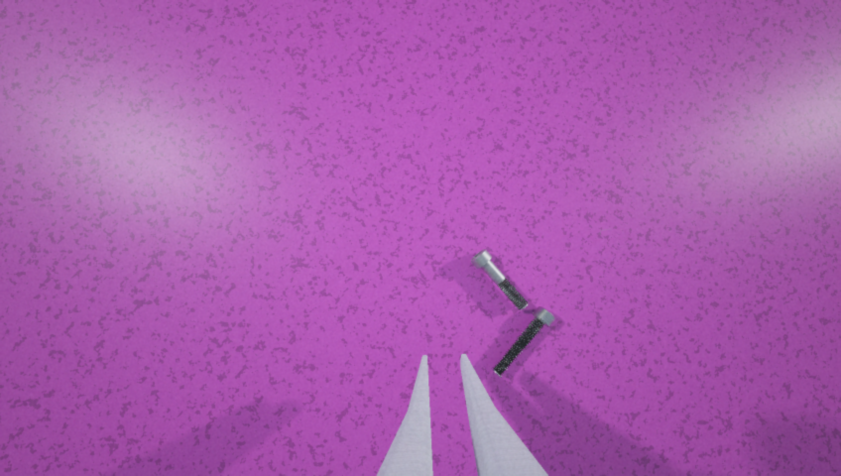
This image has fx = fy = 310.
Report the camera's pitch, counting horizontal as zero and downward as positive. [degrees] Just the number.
83
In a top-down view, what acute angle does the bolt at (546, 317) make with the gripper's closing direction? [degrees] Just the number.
46
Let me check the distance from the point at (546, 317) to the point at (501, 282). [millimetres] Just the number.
35
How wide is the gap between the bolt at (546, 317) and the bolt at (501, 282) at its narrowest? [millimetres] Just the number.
7
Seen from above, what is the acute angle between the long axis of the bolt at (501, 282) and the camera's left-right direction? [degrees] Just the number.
49
